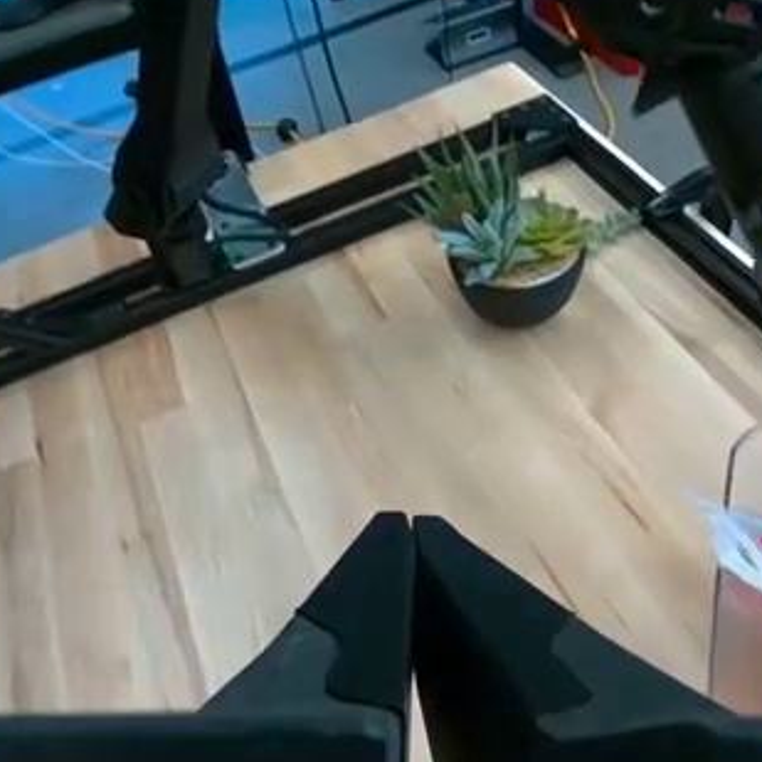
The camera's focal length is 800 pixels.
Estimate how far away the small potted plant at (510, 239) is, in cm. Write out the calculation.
True size ≈ 13.9 cm
Edge pixels: (419, 190), (580, 277)
Size in pixels = √((580 - 419)² + (277 - 190)²) = 183 px
Distance = focal length × true size / size in pixels = 800 × 13.9 / 183 = 60.8 cm
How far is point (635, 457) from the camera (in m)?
0.534
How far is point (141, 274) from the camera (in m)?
0.748
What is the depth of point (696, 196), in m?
0.648
